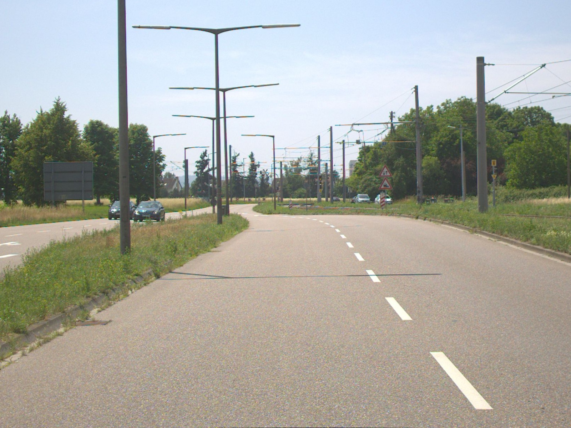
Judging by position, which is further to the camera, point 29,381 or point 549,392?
point 29,381

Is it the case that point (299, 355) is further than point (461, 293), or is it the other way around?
point (461, 293)

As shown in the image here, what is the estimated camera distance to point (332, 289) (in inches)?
735

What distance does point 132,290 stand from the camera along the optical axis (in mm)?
18549

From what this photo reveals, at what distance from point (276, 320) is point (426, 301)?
9.61 feet

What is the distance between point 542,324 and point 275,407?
583 centimetres

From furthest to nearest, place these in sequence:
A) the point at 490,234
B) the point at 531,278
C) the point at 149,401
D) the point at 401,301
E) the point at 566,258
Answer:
the point at 490,234 → the point at 566,258 → the point at 531,278 → the point at 401,301 → the point at 149,401

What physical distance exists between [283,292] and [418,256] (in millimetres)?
8748

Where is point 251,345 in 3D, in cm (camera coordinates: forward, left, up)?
(1203, 33, -129)

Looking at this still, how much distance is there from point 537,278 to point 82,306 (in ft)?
27.9

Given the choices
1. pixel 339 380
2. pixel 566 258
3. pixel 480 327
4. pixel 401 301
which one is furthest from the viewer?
pixel 566 258

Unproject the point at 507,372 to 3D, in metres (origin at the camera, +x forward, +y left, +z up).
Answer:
(10.11, -1.84, -1.30)

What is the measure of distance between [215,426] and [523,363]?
373 cm

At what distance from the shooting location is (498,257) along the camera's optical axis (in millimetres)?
25199

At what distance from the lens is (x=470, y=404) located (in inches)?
338

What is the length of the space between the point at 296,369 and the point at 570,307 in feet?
20.2

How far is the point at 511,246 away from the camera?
28.9 meters

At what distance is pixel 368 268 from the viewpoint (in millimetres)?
23258

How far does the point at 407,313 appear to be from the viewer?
48.7 feet

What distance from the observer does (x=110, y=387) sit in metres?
9.49

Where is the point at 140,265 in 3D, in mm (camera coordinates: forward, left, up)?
(21513, 2550, -895)

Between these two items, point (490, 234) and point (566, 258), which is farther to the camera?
point (490, 234)

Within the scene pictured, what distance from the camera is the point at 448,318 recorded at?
563 inches
